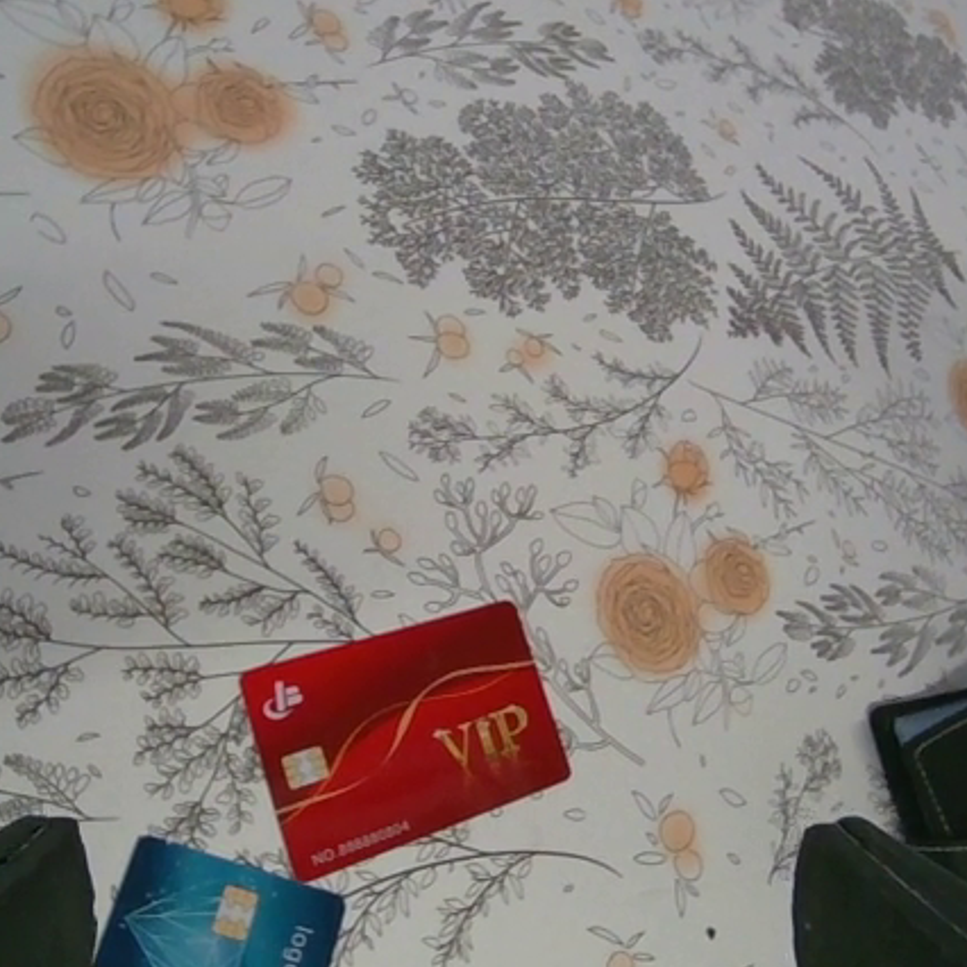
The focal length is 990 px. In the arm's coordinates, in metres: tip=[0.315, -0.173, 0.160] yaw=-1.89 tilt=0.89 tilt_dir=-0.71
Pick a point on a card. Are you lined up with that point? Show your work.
Card: pixel (400, 722)
Where the gripper would land, going straight down: (161, 883)
Gap right in the picture: about 0.059 m
Gap up in the picture: about 0.041 m
Picture right, in the arm's axes = (cos(yaw), sin(yaw)) = (cos(-1.89), sin(-1.89)) = (-0.314, -0.949)
Picture up, in the arm's axes = (-sin(yaw), cos(yaw)) = (0.949, -0.314)
Move = gap right * picture right + gap up * picture up = 0.059 * (-0.314, -0.949) + 0.041 * (0.949, -0.314) = (0.020, -0.069) m
New position = tip + move = (0.315, -0.173) + (0.020, -0.069) = (0.335, -0.242) m
Distance to move = sqrt(0.020^2 + (-0.069)^2) = 0.072 m
Lined up (within 0.02 m)? 0.072 >= 0.02, so no
